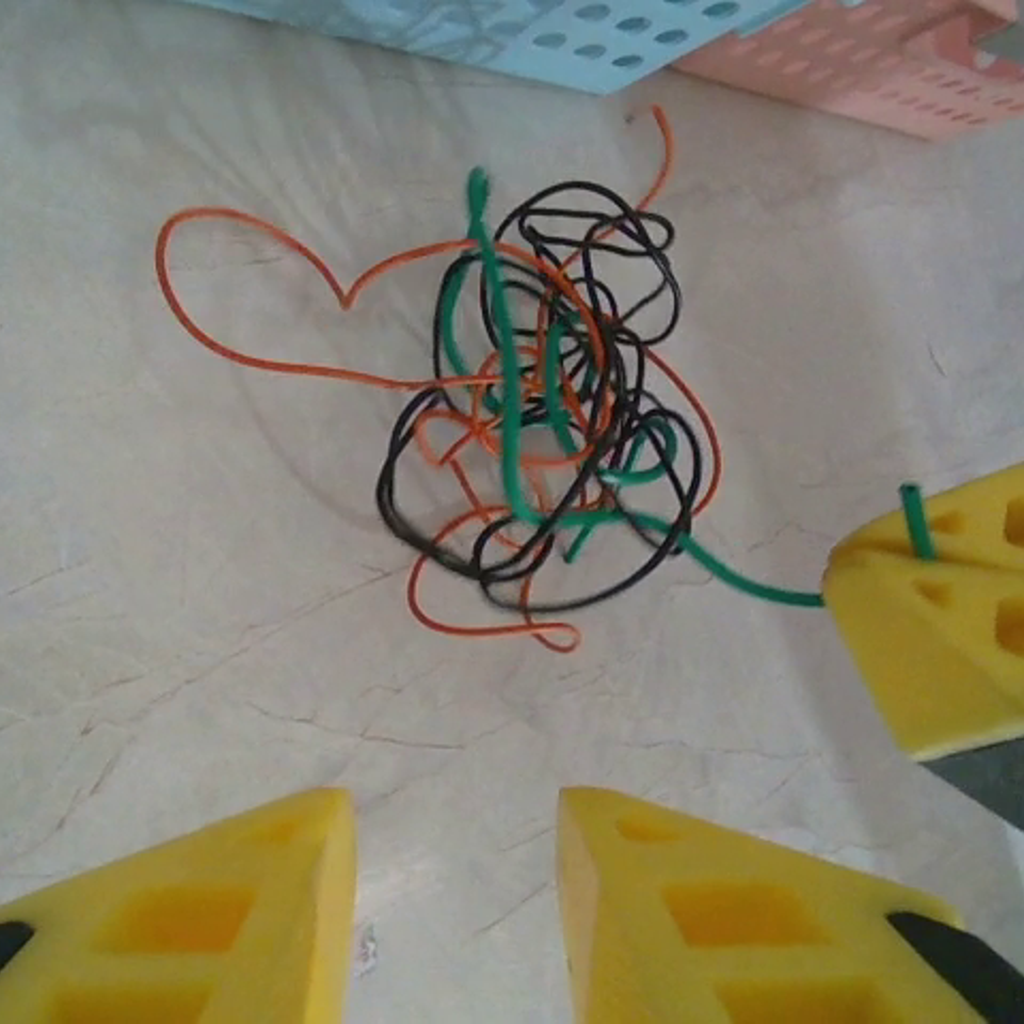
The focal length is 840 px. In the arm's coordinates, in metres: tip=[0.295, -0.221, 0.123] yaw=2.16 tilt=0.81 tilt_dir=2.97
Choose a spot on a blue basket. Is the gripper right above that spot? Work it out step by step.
Blue basket: pixel (577, 43)
Going straight down, the gripper lands at: (165, 723)
Gap right in the picture ~ 0.091 m
Gap up in the picture ~ 0.170 m
Picture right, in the arm's axes = (cos(yaw), sin(yaw)) = (cos(2.16), sin(2.16)) = (-0.556, 0.831)
Picture up, in the arm's axes = (-sin(yaw), cos(yaw)) = (-0.831, -0.556)
Move = gap right * picture right + gap up * picture up = 0.091 * (-0.556, 0.831) + 0.170 * (-0.831, -0.556) = (-0.192, -0.019) m
Goal = tip + move = (0.295, -0.221) + (-0.192, -0.019) = (0.103, -0.240) m
Distance to move = sqrt((-0.192)**2 + (-0.019)**2) = 0.193 m
Lined up (within 0.02 m)? 0.193 >= 0.02, so no
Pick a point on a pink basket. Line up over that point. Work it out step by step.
Pink basket: pixel (903, 65)
Going straight down, the gripper lands at: (165, 723)
Gap right in the picture ~ 0.227 m
Gap up in the picture ~ 0.206 m
Picture right, in the arm's axes = (cos(yaw), sin(yaw)) = (cos(2.16), sin(2.16)) = (-0.556, 0.831)
Picture up, in the arm's axes = (-sin(yaw), cos(yaw)) = (-0.831, -0.556)
Move = gap right * picture right + gap up * picture up = 0.227 * (-0.556, 0.831) + 0.206 * (-0.831, -0.556) = (-0.297, 0.074) m
Goal = tip + move = (0.295, -0.221) + (-0.297, 0.074) = (-0.002, -0.147) m
Distance to move = sqrt((-0.297)**2 + 0.074**2) = 0.306 m
Lined up before the move (within 0.02 m)? 0.306 >= 0.02, so no
